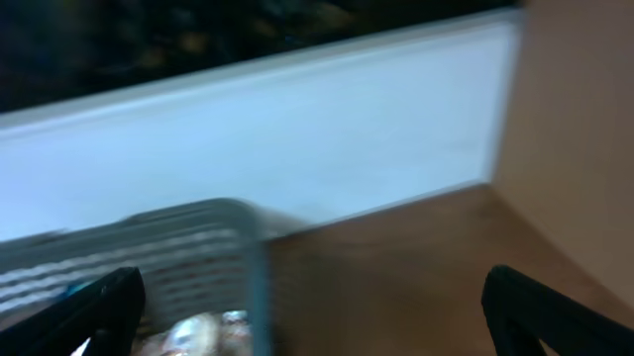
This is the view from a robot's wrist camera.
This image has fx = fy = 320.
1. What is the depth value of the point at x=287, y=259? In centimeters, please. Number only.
68.5
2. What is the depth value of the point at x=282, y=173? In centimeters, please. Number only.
65.3
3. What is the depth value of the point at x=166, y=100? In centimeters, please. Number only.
52.3
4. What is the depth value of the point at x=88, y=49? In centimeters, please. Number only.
48.8
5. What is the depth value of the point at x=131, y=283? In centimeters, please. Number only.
8.9
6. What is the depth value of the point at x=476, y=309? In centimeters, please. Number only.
54.2
